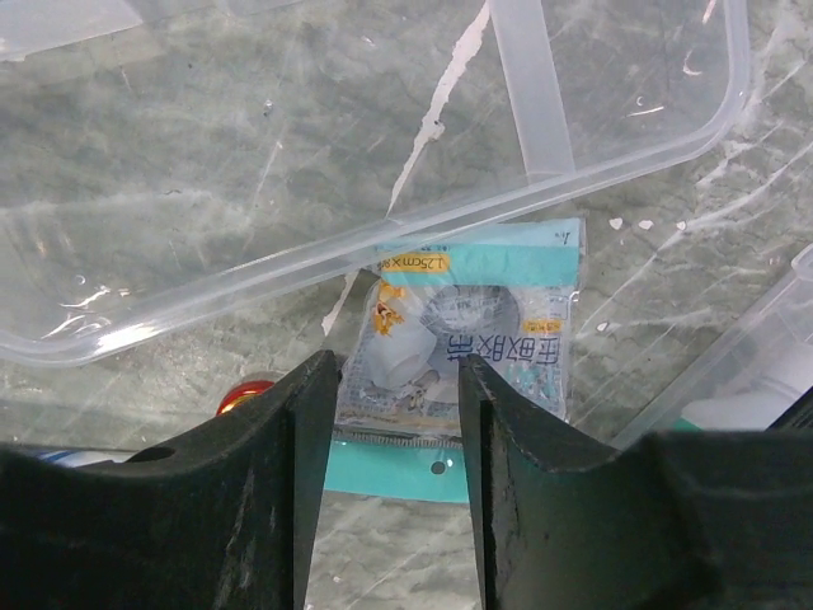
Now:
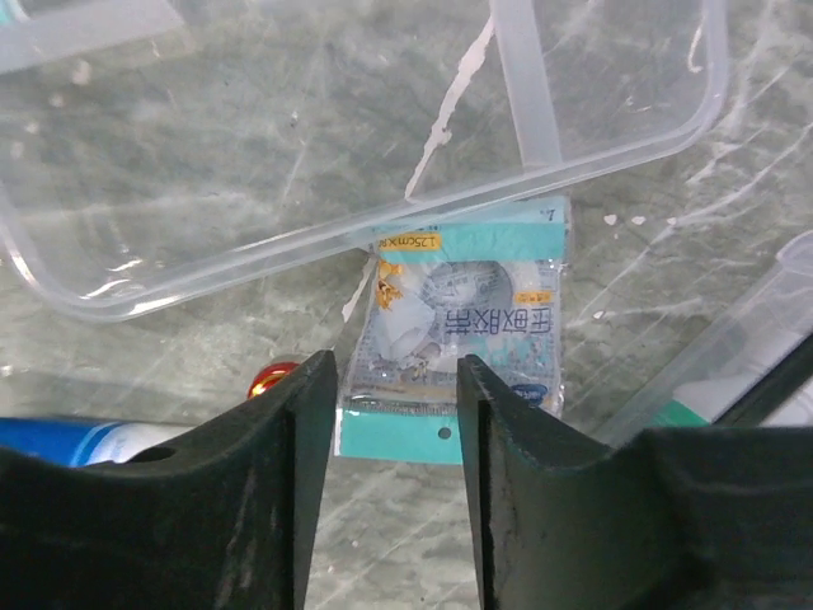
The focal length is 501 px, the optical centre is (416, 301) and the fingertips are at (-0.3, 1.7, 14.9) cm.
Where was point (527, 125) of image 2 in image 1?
[530, 124]
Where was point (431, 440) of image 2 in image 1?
[423, 475]
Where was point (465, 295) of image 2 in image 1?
[468, 320]
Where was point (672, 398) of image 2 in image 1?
[680, 416]
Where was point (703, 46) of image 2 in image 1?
[719, 37]
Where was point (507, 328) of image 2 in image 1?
[511, 356]
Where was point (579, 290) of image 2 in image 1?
[582, 300]
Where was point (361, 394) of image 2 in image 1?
[350, 423]
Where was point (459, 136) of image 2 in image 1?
[452, 130]
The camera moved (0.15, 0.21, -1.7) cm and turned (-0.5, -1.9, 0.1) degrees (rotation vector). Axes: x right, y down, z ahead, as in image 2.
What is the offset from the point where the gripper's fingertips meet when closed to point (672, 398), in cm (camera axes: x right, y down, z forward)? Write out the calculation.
In image 1: (680, 416)
Lens distortion: small
Corrected for the turn = (680, 416) rotated by (0.5, 1.9, -0.1) degrees = (701, 413)
Shift in x = 701 - 672 = 29 px
Pixels from centre = 701 - 416 = 285 px
Depth = (focal length * move right - pixels from centre * move ahead) / shift = (501 * 0.15 - 285 * (-1.7)) / 29 = (75.15 - (-484.5)) / 29 = 559.65 / 29 = 19.3 cm
Right of the camera ~ 10.0 cm
Down from the camera ~ 3.8 cm
Offset = (right, down, depth) - fingertips = (10.0, 3.8, 19.3) - (-0.3, 1.7, 14.9) = (10.3, 2.1, 4.4) cm
Between the fingers? no
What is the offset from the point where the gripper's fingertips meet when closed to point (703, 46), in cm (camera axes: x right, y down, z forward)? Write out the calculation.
In image 1: (719, 37)
Lens distortion: small
Corrected for the turn = (719, 37) rotated by (0.5, 1.9, -0.1) degrees = (743, 25)
Shift in x = 743 - 703 = 40 px
Pixels from centre = 743 - 416 = 327 px
Depth = (focal length * move right - pixels from centre * move ahead) / shift = (501 * 0.15 - 327 * (-1.7)) / 40 = (75.15 - (-555.9)) / 40 = 631.05 / 40 = 15.8 cm
Right of the camera ~ 9.2 cm
Down from the camera ~ -8.2 cm
Offset = (right, down, depth) - fingertips = (9.2, -8.2, 15.8) - (-0.3, 1.7, 14.9) = (9.5, -9.9, 0.9) cm
Between the fingers? no
